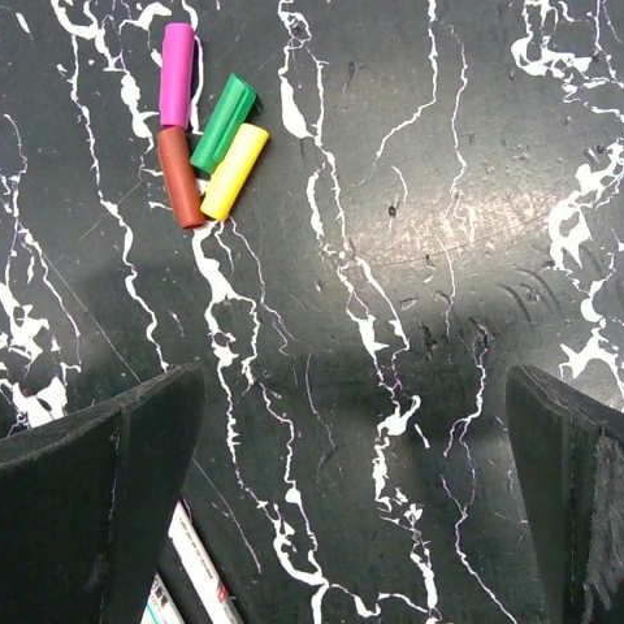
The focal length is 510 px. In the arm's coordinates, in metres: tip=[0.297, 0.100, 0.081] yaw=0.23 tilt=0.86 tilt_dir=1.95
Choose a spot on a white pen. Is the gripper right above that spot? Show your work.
White pen: pixel (196, 564)
Going straight down, the gripper lands at: (385, 351)
Offset right in the picture ≈ -0.083 m
Offset up in the picture ≈ -0.094 m
Picture right, in the arm's axes = (cos(yaw), sin(yaw)) = (cos(0.23), sin(0.23)) = (0.974, 0.228)
Picture up, in the arm's axes = (-sin(yaw), cos(yaw)) = (-0.228, 0.974)
Move = offset right × picture right + offset up × picture up = -0.083 × (0.974, 0.228) + (-0.094) × (-0.228, 0.974) = (-0.059, -0.110) m
Target = tip + move = (0.297, 0.100) + (-0.059, -0.110) = (0.238, -0.010) m
Distance to move = √((-0.059)² + (-0.110)²) = 0.125 m
Lined up (within 0.02 m)? 0.125 ≥ 0.02, so no
